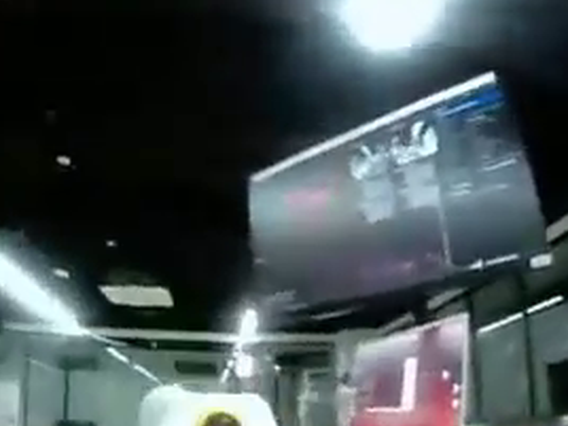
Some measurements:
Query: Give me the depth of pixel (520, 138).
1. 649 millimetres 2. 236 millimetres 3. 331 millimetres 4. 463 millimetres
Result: 1. 649 millimetres
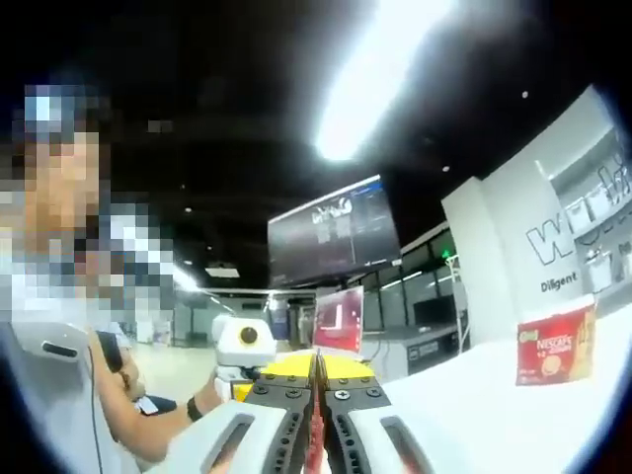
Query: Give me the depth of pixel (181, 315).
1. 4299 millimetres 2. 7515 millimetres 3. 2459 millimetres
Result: 1. 4299 millimetres
